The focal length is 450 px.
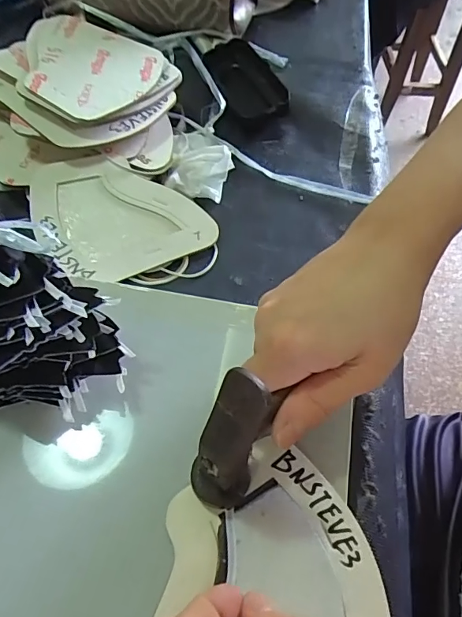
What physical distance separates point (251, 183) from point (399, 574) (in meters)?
0.314

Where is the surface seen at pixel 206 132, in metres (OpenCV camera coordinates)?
(-0.022, -0.162, 0.421)

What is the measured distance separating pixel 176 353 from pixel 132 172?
0.554ft

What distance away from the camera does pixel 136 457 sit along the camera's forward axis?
0.811 ft

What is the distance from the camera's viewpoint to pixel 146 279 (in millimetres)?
340

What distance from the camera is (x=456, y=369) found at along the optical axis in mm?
1103

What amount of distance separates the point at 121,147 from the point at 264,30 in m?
0.267

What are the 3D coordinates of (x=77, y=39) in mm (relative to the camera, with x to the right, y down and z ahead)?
(-139, -244, 413)

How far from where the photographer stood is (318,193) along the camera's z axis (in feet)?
1.287

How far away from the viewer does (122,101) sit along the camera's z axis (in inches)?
14.60

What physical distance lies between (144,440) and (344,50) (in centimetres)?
46.4

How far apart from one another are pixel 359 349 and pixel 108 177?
25.8 centimetres

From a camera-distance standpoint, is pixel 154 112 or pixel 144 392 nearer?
pixel 144 392

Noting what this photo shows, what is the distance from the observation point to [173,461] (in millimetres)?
246

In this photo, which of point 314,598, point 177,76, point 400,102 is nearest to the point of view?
point 314,598

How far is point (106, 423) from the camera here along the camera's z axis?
0.844ft

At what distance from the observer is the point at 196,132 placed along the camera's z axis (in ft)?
1.399

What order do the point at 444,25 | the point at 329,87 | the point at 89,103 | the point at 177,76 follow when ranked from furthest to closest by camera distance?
the point at 444,25 → the point at 329,87 → the point at 177,76 → the point at 89,103

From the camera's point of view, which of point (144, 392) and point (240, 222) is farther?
point (240, 222)

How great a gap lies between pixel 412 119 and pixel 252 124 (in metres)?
1.563

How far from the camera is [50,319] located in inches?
9.27

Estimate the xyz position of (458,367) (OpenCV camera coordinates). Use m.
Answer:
(0.553, 0.143, 1.106)

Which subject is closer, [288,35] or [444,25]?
[288,35]
